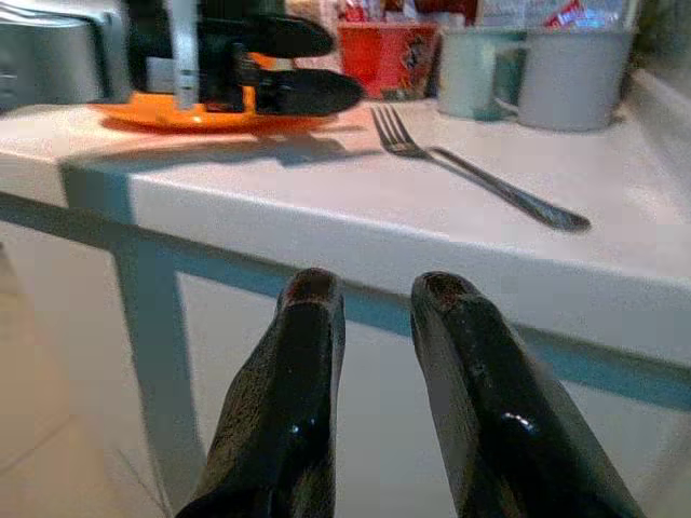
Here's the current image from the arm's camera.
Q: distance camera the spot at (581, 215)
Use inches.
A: Estimated at 8.1 in.
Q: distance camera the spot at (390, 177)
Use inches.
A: Estimated at 10.4 in.
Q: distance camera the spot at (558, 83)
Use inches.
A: Estimated at 14.7 in.
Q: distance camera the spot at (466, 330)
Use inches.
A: Estimated at 2.9 in.
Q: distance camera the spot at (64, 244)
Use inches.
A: Estimated at 14.9 in.
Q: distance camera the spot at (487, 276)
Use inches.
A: Estimated at 7.5 in.
